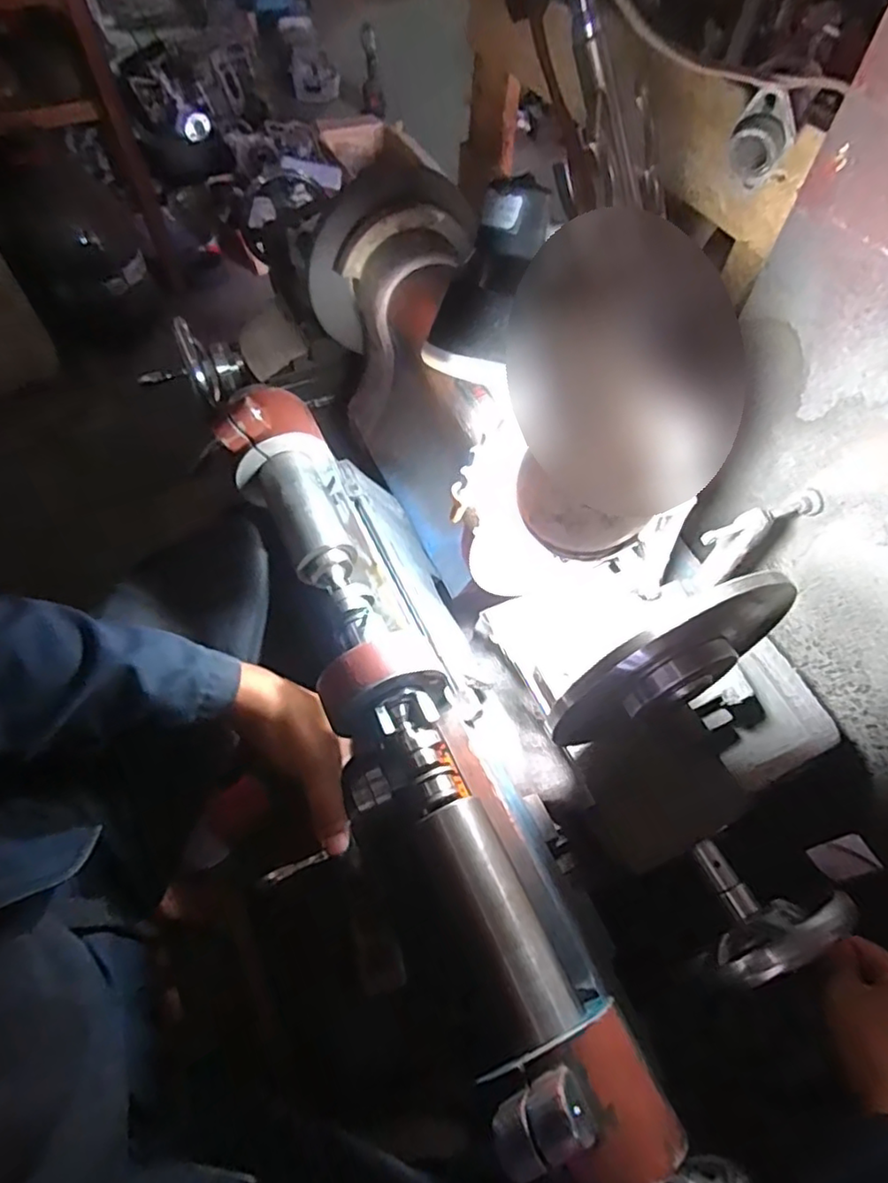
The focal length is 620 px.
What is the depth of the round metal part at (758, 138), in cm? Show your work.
Opposite edges: (788, 92), (737, 180)
Real span ≈ 7.8 cm
Span in the image = √((788 - 737)² + (180 - 92)²) = 102 px
Depth = focal length × real span / span in the image = 620 × 7.8 / 102 = 47.4 cm
